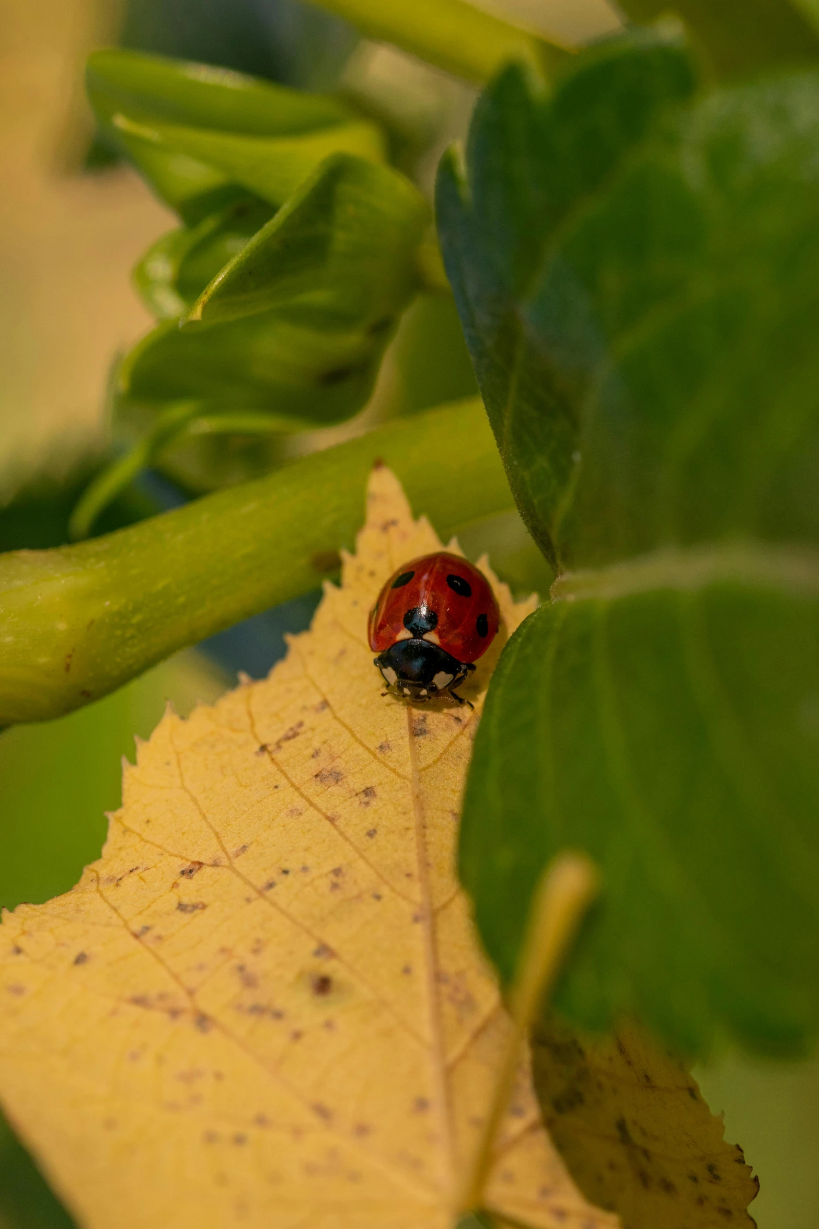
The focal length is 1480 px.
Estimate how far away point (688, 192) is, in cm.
4.7
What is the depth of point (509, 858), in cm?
5.3
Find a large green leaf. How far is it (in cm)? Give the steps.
Position in the image: (521, 229)
Endpoints: (535, 538), (602, 44)
Apparent size = √((602 - 535)² + (538 - 44)²) = 499 px
True size ≈ 1.8 cm
Depth = focal length · true size / apparent size = 1480 · 1.8 / 499 = 5.3 cm
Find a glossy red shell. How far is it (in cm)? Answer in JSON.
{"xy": [442, 599], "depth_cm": 7.5}
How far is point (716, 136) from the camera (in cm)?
4.7
